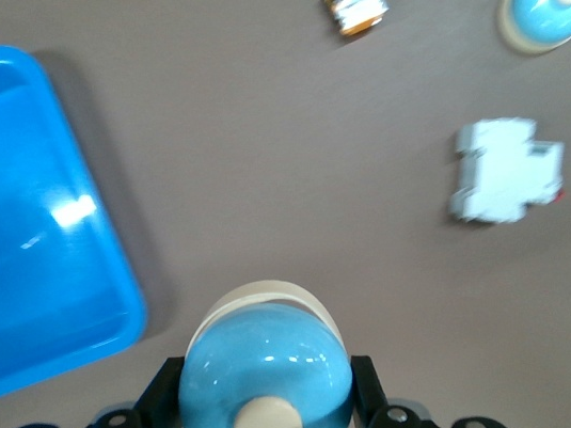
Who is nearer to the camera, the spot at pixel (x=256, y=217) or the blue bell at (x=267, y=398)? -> The blue bell at (x=267, y=398)
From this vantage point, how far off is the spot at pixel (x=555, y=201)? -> 0.349 meters
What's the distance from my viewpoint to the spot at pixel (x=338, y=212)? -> 0.357 meters
